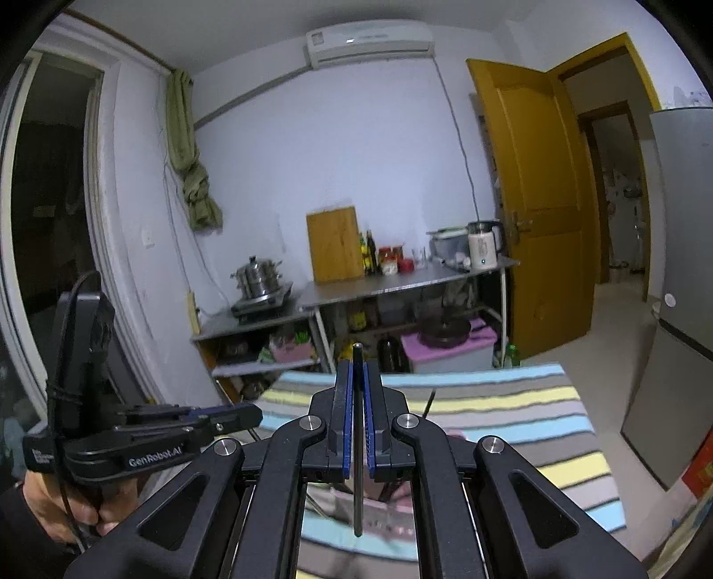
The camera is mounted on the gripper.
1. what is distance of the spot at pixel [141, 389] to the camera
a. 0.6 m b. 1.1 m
b.
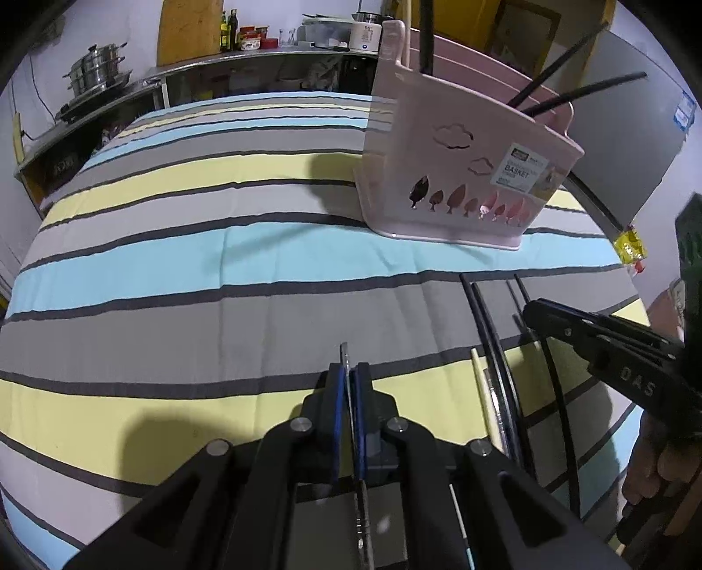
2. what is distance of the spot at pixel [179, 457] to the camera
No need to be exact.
0.1 m.
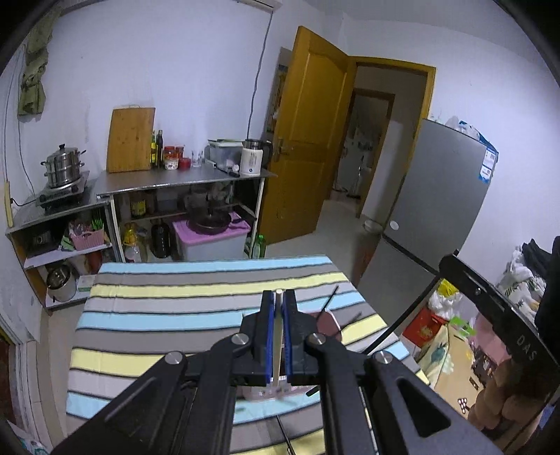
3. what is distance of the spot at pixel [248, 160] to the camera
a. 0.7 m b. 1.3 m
b.
